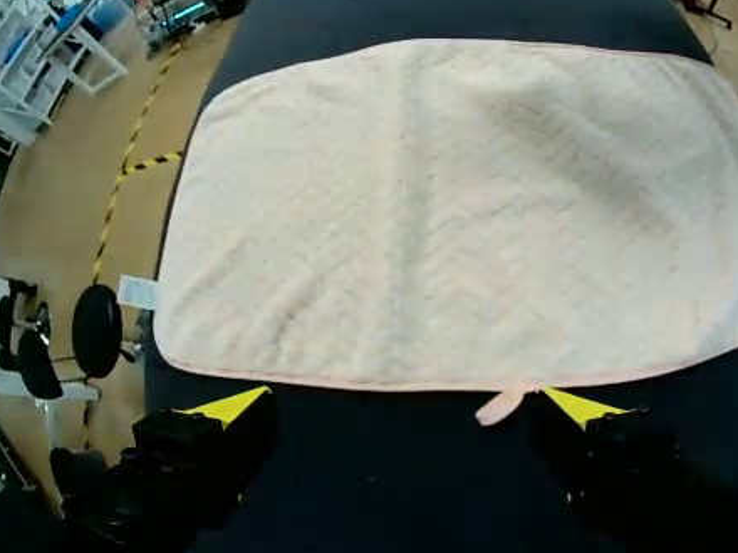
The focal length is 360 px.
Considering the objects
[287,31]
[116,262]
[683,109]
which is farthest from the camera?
[116,262]

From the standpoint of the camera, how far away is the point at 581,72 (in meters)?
0.266

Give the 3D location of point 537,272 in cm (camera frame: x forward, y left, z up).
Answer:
(24.6, -12.6, 0.2)

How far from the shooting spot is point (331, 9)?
1.231 feet

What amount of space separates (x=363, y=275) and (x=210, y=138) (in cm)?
25.1

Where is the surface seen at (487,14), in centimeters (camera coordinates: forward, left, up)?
(31.4, -13.2, 30.6)

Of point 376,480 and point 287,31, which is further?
point 287,31

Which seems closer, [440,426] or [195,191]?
[440,426]

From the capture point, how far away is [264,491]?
0.852 feet

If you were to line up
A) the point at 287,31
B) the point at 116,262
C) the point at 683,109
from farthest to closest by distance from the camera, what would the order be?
the point at 116,262, the point at 287,31, the point at 683,109

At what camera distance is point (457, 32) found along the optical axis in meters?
0.315

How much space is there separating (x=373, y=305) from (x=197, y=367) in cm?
17.4

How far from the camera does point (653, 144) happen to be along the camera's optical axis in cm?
23.5

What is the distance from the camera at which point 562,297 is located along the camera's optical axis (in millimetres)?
238

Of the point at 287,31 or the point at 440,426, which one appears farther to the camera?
the point at 287,31

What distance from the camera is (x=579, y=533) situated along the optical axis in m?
0.191

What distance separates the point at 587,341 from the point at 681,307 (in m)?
0.096

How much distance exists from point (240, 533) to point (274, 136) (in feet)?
1.283

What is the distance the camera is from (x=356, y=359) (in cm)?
26.2

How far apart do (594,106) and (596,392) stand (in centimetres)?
25.6

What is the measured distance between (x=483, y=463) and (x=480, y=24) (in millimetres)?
434

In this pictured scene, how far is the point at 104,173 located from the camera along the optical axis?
1.534m

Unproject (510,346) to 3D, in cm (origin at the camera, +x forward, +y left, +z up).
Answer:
(24.1, -10.2, -5.2)
